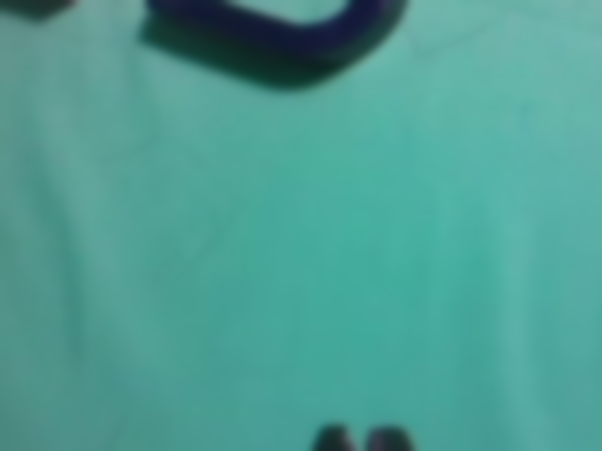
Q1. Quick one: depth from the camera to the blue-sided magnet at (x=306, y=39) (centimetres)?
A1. 25.4 cm.

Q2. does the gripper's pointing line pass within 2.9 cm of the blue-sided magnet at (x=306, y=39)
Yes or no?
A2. No.

